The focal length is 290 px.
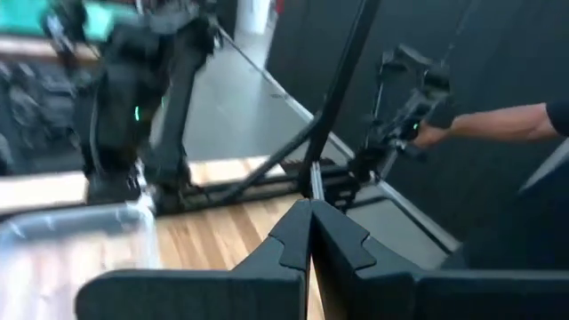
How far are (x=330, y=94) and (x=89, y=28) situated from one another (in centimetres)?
142.4

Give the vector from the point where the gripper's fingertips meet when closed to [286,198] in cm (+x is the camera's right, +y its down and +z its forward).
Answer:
(-0.9, 8.1, 69.4)

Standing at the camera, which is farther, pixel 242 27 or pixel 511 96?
pixel 242 27

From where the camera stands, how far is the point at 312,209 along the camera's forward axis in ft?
0.307

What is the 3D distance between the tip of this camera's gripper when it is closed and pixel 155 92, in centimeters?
32.8

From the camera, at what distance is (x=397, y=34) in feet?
7.176

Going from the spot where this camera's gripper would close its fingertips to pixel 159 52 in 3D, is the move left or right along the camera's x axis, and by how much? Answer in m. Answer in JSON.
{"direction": "left", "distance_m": 0.164}

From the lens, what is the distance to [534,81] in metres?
1.545

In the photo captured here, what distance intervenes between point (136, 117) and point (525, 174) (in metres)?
2.122

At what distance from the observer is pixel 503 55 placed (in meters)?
1.644

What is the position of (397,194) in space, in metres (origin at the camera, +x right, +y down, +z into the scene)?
(0.976, 0.277, 2.516)

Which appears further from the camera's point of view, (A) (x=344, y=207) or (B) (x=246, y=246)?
(A) (x=344, y=207)

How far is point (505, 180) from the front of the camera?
1808 mm

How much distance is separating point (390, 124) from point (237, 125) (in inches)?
86.97

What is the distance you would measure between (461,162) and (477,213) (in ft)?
1.220

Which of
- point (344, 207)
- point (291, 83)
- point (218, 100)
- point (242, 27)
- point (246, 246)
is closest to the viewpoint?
point (246, 246)

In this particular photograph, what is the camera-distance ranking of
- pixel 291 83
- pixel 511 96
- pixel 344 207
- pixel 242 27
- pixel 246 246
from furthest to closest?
pixel 242 27 → pixel 291 83 → pixel 511 96 → pixel 344 207 → pixel 246 246

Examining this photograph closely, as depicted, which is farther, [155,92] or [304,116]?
[304,116]

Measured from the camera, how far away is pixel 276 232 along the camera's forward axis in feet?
0.248

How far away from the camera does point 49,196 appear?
602 millimetres

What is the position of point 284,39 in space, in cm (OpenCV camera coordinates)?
(-1.7, -150.9, 352.4)

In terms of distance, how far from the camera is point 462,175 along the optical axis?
2.035 m

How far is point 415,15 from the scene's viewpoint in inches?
80.75

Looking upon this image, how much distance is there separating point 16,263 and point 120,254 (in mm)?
154

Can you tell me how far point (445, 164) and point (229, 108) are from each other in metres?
2.137

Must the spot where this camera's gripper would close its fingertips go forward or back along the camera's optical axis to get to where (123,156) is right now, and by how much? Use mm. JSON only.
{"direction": "forward", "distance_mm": 261}

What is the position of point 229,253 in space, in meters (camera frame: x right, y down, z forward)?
(-0.120, 0.194, 0.612)
